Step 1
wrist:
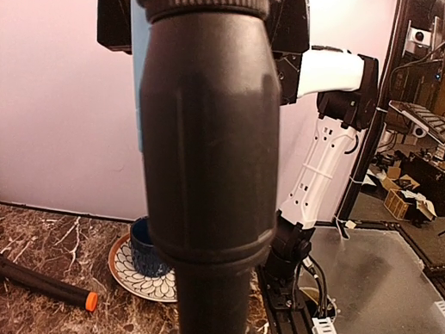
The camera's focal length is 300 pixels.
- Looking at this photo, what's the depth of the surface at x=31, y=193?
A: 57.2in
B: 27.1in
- B
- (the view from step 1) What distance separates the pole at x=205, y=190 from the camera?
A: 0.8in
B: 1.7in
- B
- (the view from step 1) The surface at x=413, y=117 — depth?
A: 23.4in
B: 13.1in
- A
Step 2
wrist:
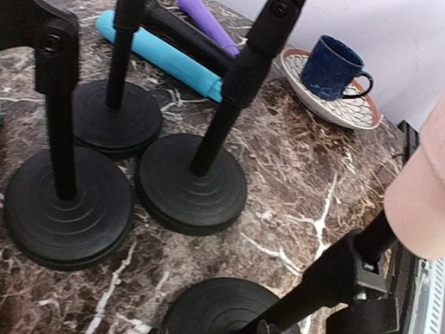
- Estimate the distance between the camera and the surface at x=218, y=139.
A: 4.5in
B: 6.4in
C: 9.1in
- C
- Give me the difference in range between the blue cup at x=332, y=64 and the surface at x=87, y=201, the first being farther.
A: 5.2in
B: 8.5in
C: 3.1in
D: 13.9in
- B
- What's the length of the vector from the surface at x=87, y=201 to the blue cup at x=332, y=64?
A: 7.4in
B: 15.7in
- B
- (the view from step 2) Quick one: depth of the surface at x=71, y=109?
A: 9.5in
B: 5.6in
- B
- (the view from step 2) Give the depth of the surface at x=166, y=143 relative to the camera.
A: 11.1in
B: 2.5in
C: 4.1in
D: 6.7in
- A
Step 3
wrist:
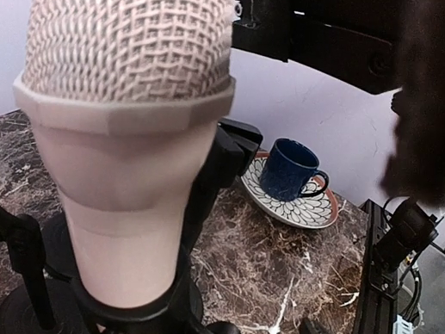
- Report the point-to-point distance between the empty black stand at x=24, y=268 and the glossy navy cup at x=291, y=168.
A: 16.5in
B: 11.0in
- A
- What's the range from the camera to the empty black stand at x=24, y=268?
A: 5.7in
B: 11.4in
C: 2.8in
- A
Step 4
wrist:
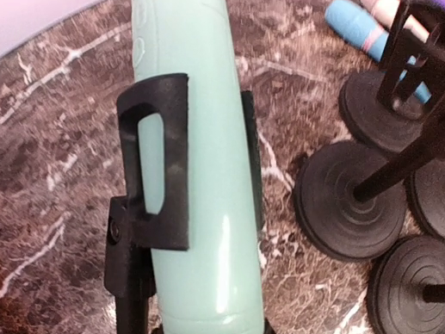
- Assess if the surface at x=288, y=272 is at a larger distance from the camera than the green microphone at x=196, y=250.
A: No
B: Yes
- B
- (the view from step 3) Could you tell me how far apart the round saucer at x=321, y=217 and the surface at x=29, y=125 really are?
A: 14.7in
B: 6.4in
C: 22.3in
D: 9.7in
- C
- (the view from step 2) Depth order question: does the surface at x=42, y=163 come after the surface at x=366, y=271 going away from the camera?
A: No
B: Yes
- B
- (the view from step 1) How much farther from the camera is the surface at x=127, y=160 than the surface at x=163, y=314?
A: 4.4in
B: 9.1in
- B
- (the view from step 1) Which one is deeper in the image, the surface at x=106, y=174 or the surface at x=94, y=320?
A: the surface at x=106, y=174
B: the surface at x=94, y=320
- A
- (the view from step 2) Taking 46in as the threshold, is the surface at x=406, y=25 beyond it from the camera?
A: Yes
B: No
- B
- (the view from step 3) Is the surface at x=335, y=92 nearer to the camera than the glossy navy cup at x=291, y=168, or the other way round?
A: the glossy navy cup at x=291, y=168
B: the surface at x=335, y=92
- A
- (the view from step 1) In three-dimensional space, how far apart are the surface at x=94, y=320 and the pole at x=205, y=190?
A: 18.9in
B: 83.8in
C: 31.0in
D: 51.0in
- A
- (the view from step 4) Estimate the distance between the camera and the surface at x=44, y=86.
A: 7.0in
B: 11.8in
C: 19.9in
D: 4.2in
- B
